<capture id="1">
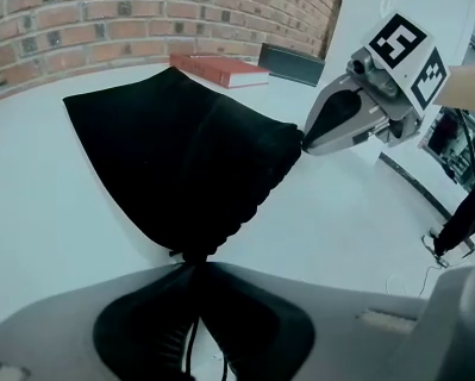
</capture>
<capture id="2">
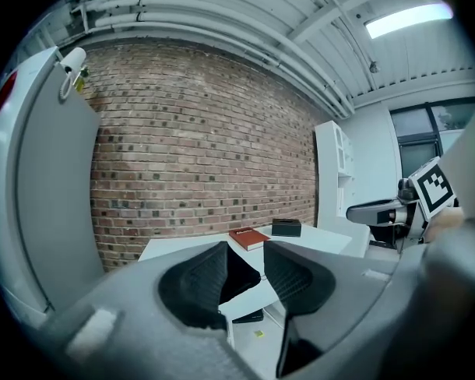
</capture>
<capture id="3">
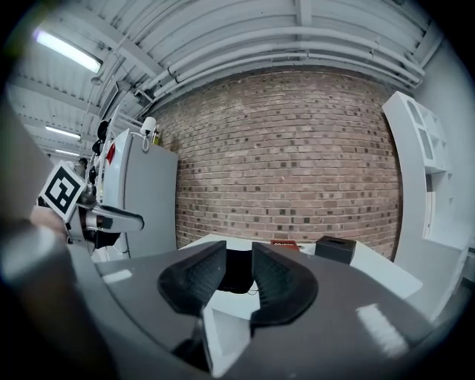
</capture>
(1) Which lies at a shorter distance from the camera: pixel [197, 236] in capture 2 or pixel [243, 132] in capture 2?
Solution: pixel [197, 236] in capture 2
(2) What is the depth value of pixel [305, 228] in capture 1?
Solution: approximately 162 millimetres
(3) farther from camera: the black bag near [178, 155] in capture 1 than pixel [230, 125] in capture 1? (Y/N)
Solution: N
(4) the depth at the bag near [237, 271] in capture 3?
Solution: approximately 428 millimetres
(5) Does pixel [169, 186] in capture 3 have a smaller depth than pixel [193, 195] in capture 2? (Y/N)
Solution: N
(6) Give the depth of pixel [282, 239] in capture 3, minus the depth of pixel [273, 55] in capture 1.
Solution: 260 millimetres
